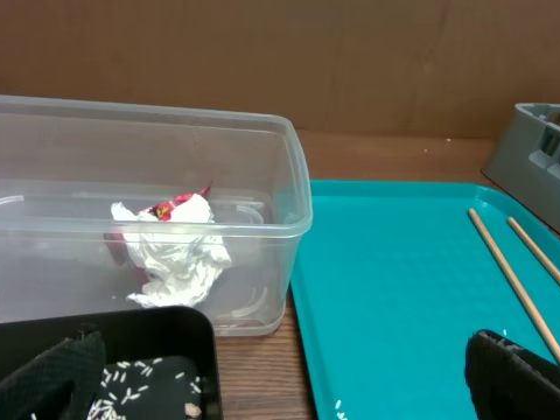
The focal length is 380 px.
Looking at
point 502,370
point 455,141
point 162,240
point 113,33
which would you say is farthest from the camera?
point 455,141

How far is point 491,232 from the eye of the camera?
16.64 inches

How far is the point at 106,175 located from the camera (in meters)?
0.392

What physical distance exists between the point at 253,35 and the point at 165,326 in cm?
43.4

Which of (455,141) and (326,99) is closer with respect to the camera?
(326,99)

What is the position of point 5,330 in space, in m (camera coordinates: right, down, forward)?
(-0.163, 0.071, 0.225)

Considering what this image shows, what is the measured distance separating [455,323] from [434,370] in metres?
0.055

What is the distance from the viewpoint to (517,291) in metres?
0.344

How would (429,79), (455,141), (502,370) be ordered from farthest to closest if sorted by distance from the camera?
(455,141) → (429,79) → (502,370)

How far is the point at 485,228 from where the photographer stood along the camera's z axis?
421mm

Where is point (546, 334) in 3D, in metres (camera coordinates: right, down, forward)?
(0.220, 0.103, 0.305)

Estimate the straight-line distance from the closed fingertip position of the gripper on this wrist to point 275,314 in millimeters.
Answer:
191

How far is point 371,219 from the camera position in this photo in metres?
0.422

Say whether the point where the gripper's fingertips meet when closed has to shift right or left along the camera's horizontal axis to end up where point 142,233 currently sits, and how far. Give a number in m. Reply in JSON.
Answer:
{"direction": "left", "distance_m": 0.079}

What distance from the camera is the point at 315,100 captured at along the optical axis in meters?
0.597

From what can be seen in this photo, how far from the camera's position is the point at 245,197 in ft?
1.345

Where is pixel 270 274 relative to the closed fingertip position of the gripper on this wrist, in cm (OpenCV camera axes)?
(-0.7, 0.9, 15.8)

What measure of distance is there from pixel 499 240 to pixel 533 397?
1.295 ft

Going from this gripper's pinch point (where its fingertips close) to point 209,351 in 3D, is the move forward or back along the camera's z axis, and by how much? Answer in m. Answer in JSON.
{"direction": "forward", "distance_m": 0.141}

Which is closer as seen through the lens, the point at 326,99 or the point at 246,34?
the point at 246,34

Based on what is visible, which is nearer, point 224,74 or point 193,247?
point 193,247

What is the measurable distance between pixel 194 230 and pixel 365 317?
167 mm

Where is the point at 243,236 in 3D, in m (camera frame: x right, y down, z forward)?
(-0.022, 0.015, 0.224)

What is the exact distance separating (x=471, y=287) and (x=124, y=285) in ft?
0.979

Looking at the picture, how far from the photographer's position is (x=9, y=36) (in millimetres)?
518

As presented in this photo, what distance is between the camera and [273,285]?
260 mm

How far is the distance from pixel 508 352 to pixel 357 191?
1.265 feet
